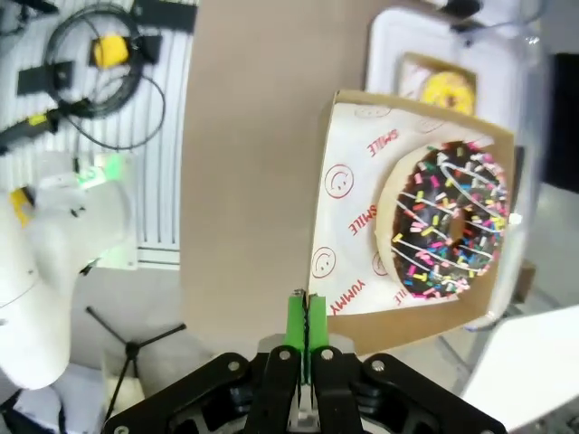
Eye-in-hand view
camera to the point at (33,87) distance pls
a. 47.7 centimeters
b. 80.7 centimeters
a
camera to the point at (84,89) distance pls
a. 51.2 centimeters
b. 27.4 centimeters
a
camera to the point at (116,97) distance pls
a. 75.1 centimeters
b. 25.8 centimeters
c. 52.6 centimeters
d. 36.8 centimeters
c
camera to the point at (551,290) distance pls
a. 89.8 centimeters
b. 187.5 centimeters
b
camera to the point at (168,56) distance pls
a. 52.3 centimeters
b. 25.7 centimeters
a
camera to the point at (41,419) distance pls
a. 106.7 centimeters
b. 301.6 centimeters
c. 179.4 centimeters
a
